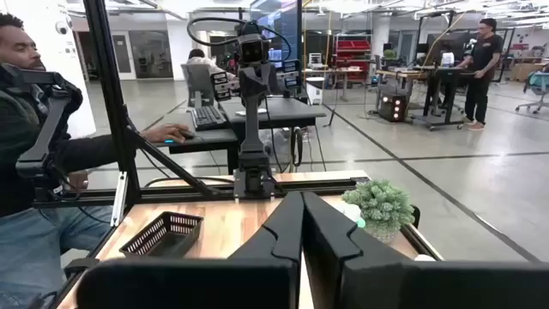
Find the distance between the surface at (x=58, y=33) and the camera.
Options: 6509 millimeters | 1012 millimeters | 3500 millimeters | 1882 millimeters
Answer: 3500 millimeters
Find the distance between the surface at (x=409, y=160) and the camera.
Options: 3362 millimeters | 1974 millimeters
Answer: 3362 millimeters
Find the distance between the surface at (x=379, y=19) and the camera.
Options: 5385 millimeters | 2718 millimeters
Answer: 5385 millimeters
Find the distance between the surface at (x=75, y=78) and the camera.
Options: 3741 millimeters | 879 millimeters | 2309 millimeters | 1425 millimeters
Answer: 3741 millimeters
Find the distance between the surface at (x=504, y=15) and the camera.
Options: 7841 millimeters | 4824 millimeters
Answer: 4824 millimeters
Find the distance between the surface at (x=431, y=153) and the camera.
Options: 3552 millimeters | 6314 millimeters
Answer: 3552 millimeters
